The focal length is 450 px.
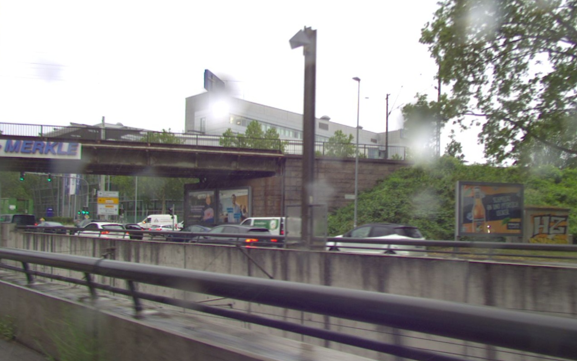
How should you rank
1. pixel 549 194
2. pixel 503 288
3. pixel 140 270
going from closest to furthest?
1. pixel 503 288
2. pixel 140 270
3. pixel 549 194

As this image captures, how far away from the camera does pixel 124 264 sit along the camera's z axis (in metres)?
19.5

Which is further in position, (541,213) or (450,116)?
(541,213)

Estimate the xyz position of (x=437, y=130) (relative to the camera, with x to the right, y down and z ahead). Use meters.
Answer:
(8.11, -2.63, 24.62)

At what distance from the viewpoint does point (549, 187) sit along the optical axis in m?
32.7

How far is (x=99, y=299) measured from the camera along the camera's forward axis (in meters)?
20.9

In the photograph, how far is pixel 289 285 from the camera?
12834 millimetres

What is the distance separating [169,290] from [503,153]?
18.2 meters

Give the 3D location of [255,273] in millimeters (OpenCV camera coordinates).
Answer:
(-986, 2767, 13806)

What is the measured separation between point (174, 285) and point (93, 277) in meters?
6.81

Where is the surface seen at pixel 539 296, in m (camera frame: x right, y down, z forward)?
(4.77, 2.13, 8.31)

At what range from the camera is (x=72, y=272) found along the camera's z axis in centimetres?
2320

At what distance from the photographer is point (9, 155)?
2902 centimetres

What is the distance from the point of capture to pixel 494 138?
72.0 ft

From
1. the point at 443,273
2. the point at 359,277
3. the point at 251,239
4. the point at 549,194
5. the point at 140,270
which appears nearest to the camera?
the point at 443,273

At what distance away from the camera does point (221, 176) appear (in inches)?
1353

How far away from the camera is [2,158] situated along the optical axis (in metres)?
28.9

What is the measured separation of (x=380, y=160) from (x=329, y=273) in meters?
23.0

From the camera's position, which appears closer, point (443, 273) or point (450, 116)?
point (443, 273)

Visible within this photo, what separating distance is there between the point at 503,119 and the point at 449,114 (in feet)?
9.69

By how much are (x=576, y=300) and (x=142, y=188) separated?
221 feet

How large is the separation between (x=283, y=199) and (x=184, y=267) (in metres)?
16.6

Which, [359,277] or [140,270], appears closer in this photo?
[359,277]
